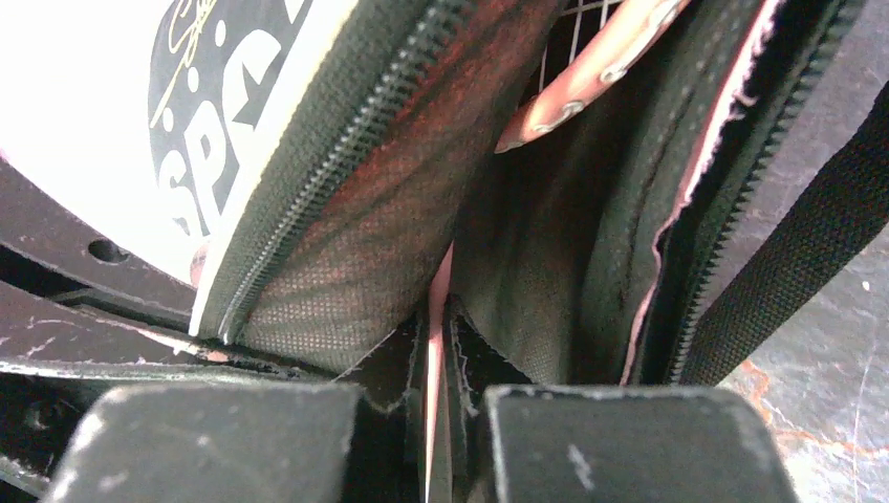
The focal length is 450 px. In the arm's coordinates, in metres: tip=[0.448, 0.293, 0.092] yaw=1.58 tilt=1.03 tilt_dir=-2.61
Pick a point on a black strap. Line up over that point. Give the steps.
Black strap: at (847, 188)
Spot straight below the gripper: (542, 284)
Gap right in the picture ≈ 0.103 m
Gap up in the picture ≈ 0.037 m
Picture right, in the arm's axes = (cos(yaw), sin(yaw)) = (cos(1.58), sin(1.58)) = (-0.009, 1.000)
Picture up, in the arm's axes = (-sin(yaw), cos(yaw)) = (-1.000, -0.009)
Move = gap right · picture right + gap up · picture up = 0.103 · (-0.009, 1.000) + 0.037 · (-1.000, -0.009) = (-0.038, 0.103) m
Target = tip + move = (0.448, 0.293) + (-0.038, 0.103) = (0.410, 0.396) m
Distance to move = √((-0.038)² + 0.103²) = 0.110 m
Lined up before the move (within 0.02 m)? 0.110 ≥ 0.02, so no
